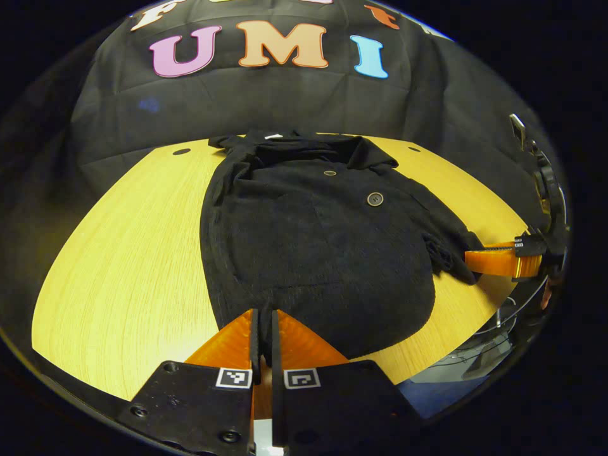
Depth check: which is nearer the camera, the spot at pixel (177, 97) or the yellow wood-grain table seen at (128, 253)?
the yellow wood-grain table seen at (128, 253)

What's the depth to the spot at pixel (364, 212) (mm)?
226mm

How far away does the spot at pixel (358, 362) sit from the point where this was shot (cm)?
6.7cm

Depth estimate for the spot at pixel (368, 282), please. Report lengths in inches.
5.9in

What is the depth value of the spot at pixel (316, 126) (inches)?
27.4in

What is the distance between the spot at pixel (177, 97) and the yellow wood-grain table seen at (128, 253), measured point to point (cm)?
69.9cm

